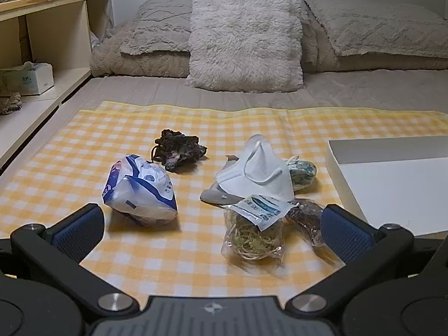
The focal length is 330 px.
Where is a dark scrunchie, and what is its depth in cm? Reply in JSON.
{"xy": [179, 150], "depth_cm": 58.9}
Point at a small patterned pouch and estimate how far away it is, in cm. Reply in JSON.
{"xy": [303, 172], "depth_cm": 50.5}
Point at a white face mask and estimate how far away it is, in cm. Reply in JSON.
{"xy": [257, 172], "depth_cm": 52.5}
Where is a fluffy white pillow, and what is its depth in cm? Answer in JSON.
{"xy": [246, 42], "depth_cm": 94.8}
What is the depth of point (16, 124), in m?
0.675
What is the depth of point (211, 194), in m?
0.501
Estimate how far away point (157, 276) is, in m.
0.348
